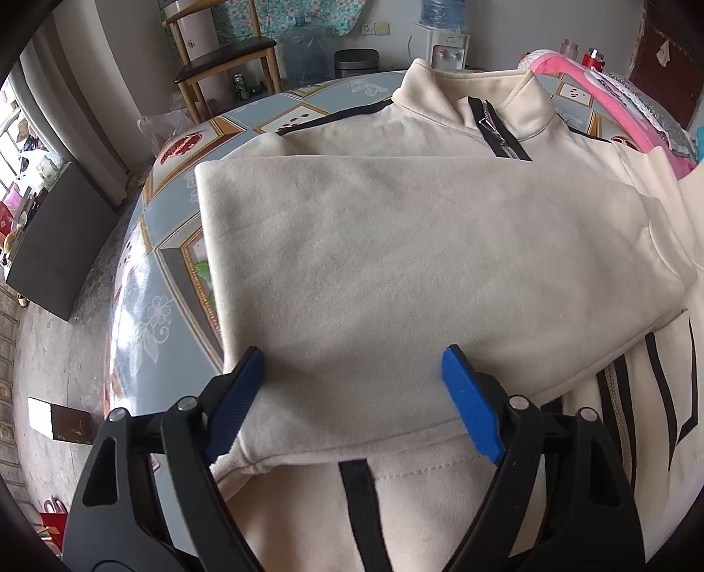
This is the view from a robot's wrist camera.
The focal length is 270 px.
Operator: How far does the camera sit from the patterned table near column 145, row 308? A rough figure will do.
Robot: Depth: 6 in.
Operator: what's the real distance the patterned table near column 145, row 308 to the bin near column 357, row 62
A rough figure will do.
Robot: ~54 in
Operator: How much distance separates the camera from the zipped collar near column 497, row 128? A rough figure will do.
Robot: Somewhere near 8 in.
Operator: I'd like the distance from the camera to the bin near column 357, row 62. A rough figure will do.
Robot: Approximately 39 in.
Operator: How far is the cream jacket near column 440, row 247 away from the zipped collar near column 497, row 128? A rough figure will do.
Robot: approx 7 in
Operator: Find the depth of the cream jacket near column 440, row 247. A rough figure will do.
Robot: I'd estimate 5 in.
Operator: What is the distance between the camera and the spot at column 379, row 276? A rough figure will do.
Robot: It's roughly 5 in from the lens.
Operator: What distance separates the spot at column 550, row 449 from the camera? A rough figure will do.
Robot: The camera is 2 in from the spot at column 550, row 449.
